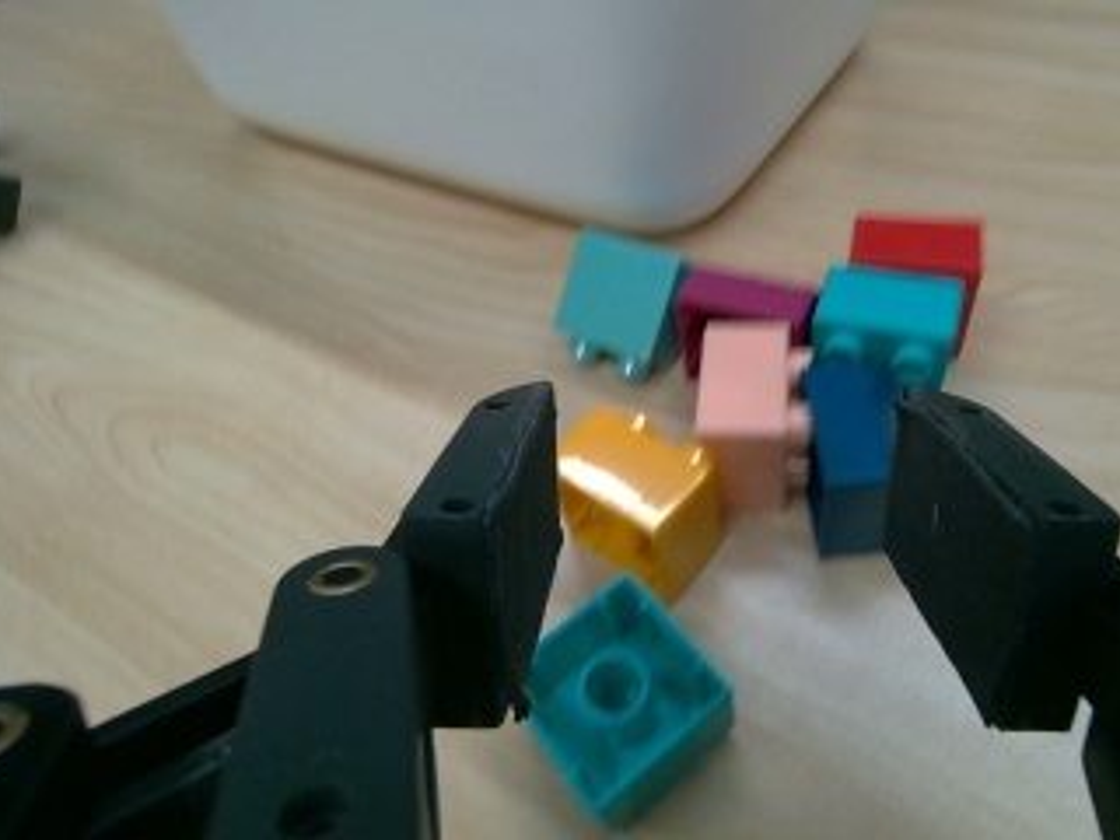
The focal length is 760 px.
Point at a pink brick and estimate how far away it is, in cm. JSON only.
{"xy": [747, 411], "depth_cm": 16.1}
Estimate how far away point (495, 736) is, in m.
0.16
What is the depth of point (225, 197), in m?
0.30
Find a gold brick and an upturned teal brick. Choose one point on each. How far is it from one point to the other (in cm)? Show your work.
Gold brick: at (635, 502), depth ≈ 15.0 cm
Upturned teal brick: at (628, 694), depth ≈ 14.5 cm
Gap across the image ≈ 3.6 cm
Depth gap = 15.0 - 14.5 = 0.5 cm
Distance = √(gap across the image² + depth gap²) = √(3.6² + 0.5²) = 3.6 cm
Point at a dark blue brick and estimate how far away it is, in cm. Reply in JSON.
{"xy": [848, 453], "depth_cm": 15.1}
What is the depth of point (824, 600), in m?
0.17
